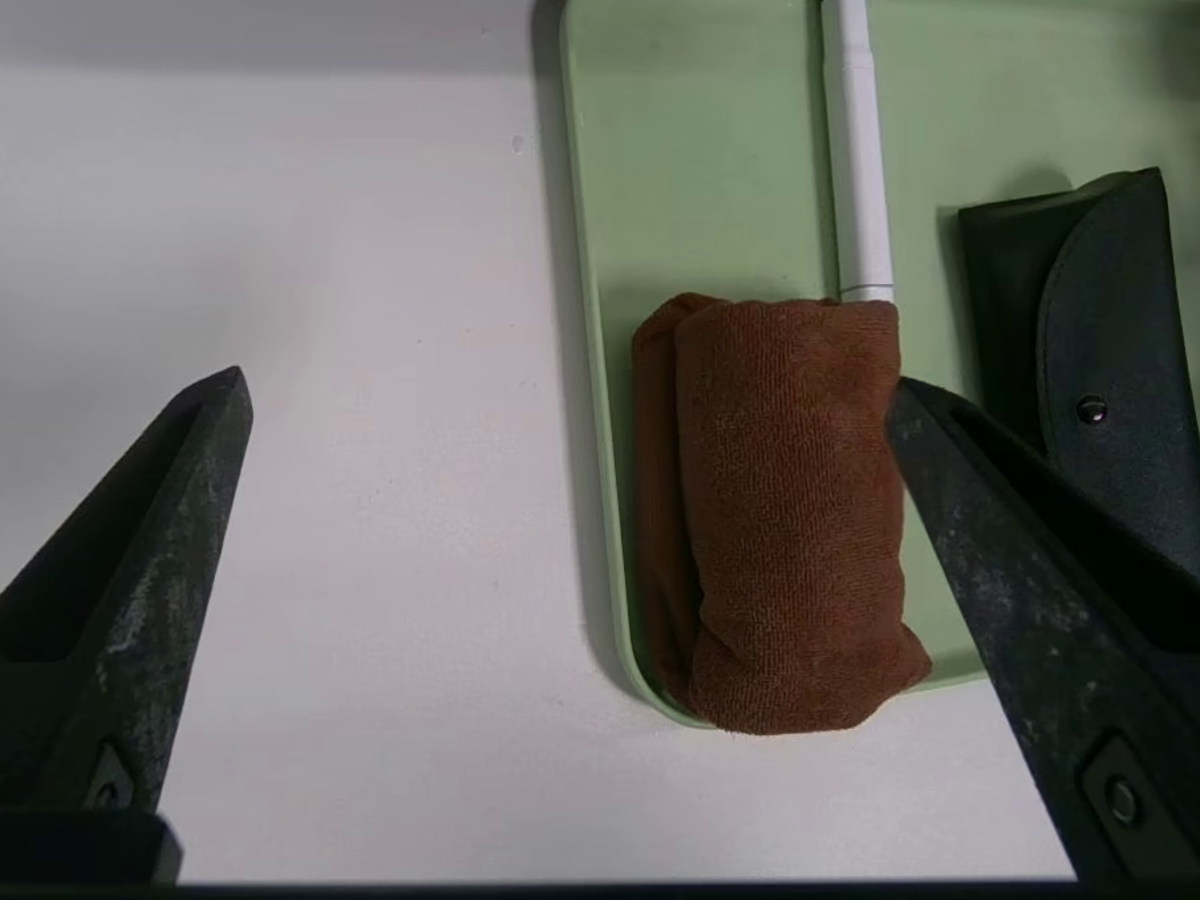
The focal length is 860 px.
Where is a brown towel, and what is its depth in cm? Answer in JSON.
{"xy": [786, 649], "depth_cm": 23.9}
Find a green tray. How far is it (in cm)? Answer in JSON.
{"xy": [1051, 81], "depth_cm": 35.3}
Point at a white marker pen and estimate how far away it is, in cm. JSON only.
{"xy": [851, 72], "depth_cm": 31.0}
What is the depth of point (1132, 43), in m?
0.366
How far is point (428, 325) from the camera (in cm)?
27.7
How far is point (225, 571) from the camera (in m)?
0.255
